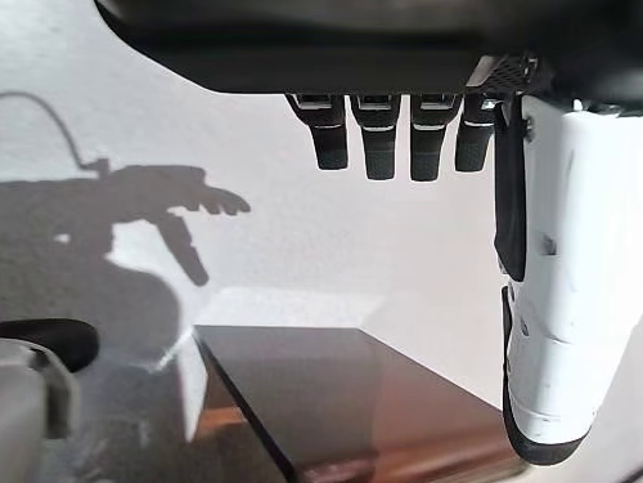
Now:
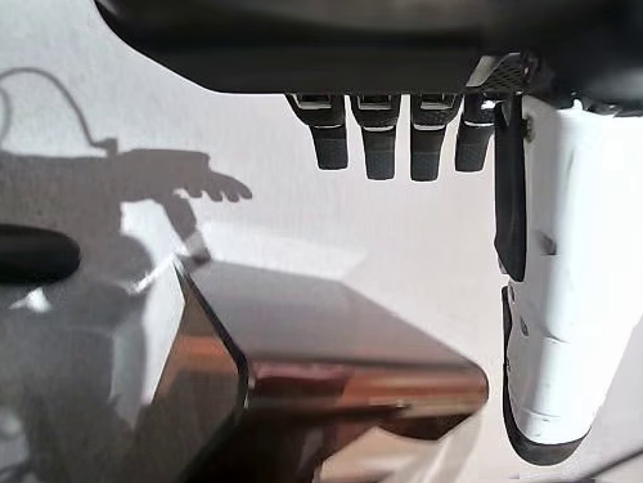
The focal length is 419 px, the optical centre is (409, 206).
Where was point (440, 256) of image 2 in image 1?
[453, 287]
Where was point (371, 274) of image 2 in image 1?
[387, 316]
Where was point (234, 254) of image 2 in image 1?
[253, 316]
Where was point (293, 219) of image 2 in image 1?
[306, 272]
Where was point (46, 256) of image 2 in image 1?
[65, 350]
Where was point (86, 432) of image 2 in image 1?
out of view
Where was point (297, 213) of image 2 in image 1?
[309, 265]
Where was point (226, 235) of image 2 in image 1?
[244, 298]
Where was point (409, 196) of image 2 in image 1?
[417, 231]
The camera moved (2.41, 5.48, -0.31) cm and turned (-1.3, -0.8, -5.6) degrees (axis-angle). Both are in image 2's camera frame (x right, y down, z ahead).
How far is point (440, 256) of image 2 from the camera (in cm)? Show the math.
Same point in image 1: (453, 287)
Lens distortion: small
Without the rotation = (453, 287) rotated by (1.3, 0.8, 5.6) degrees = (451, 281)
Disparity in y = 281 − 256 = 25 px
Pixels from centre = 281 − 206 = 75 px
Depth = (focal length × move down − pixels from centre × move ahead) ÷ disparity = (419 × 5.48 − 75 × (-0.31)) ÷ 25 = (2296.12 − (-23.25)) ÷ 25 = 2319.37 ÷ 25 = 92.8 cm
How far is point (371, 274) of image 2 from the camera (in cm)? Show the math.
Same point in image 1: (387, 316)
Lens distortion: small
Without the rotation = (387, 316) rotated by (1.3, 0.8, 5.6) degrees = (383, 303)
Disparity in y = 303 − 274 = 29 px
Pixels from centre = 303 − 206 = 97 px
Depth = (focal length × move down − pixels from centre × move ahead) ÷ disparity = (419 × 5.48 − 97 × (-0.31)) ÷ 29 = (2296.12 − (-30.07)) ÷ 29 = 2326.19 ÷ 29 = 80.2 cm
